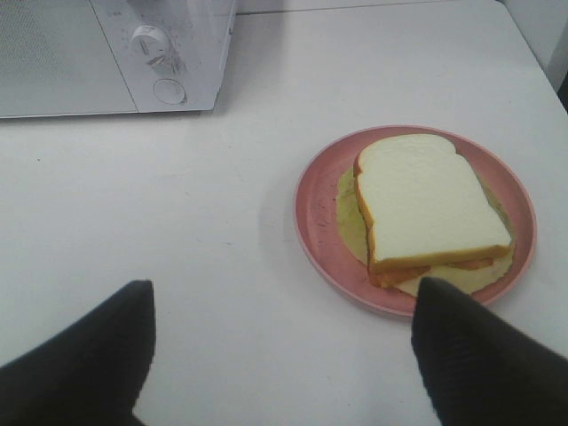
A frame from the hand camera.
- Can you tell how much farther the camera is from the point at [181, 48] than from the point at [83, 310] (cm)?
- 6.5 cm
- what depth is the point at [211, 177] at
Use cm.
- 48.3 cm
- quick check: the point at [281, 51] or the sandwich seen at [425, 209] closer to cam?
- the sandwich seen at [425, 209]
- The point at [15, 220] — depth (cm)?
- 46.6 cm
- The point at [15, 220] and the sandwich seen at [425, 209]: distance (cm)?
- 40.9 cm
